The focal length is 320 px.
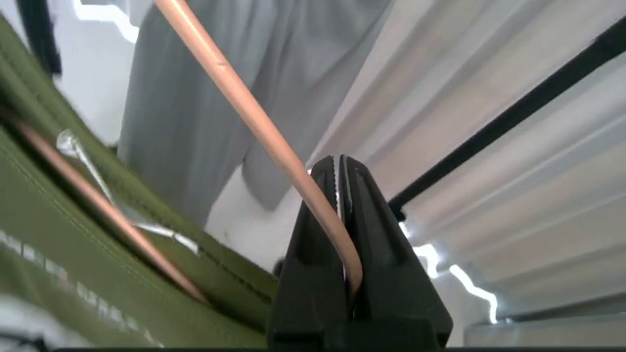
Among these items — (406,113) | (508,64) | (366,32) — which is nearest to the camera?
(366,32)

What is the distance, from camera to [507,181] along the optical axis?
1122 mm

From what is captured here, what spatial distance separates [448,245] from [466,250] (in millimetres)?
75

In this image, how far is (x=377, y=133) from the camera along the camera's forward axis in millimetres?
1212

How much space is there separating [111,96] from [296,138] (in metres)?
1.02

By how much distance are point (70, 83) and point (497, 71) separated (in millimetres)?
1485

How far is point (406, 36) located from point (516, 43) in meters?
0.30

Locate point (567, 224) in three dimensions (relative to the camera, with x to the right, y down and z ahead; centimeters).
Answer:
(89.9, 17.2, 110.9)

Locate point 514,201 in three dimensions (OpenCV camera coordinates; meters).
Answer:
(0.739, 0.096, 1.159)

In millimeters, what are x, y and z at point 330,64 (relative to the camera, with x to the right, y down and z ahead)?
(25, -158, 449)

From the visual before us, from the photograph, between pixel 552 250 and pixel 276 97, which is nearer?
pixel 276 97

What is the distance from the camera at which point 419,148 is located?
120.1 cm

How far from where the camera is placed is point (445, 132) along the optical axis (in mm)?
1112

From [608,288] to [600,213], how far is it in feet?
1.32

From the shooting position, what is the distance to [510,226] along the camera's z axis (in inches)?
48.63

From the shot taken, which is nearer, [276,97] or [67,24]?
[276,97]

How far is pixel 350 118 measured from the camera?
1214 millimetres

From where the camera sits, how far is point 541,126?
0.96 metres

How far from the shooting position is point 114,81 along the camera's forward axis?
1293mm

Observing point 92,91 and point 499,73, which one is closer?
point 499,73

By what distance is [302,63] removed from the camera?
432mm

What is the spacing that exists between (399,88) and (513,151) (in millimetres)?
428

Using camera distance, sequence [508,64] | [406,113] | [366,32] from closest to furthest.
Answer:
[366,32], [508,64], [406,113]
